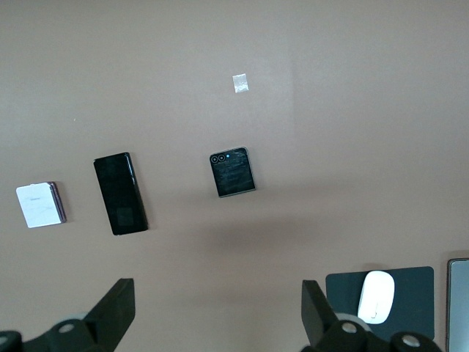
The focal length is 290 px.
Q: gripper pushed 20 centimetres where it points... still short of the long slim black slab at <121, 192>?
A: Yes
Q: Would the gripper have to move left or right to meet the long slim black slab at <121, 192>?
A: left
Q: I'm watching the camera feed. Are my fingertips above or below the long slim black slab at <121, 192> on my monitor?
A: Below
